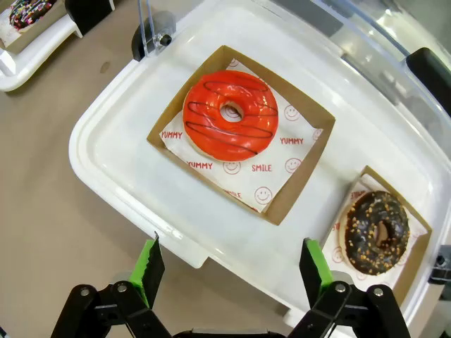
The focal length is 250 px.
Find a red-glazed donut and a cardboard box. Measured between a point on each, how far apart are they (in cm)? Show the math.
Red-glazed donut: pixel (224, 140), depth ≈ 22.4 cm
Cardboard box: pixel (315, 114), depth ≈ 25.5 cm
Gap in the image plane ≈ 10.3 cm
Depth gap = 25.5 - 22.4 = 3.1 cm
Distance = sqrt(gap in the image plane^2 + depth gap^2) = sqrt(10.3^2 + 3.1^2) = 10.8 cm
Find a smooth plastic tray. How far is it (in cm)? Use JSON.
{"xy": [201, 225], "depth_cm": 24.2}
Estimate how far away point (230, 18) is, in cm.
28.6
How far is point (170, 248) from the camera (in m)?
0.21
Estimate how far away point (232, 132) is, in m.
0.22
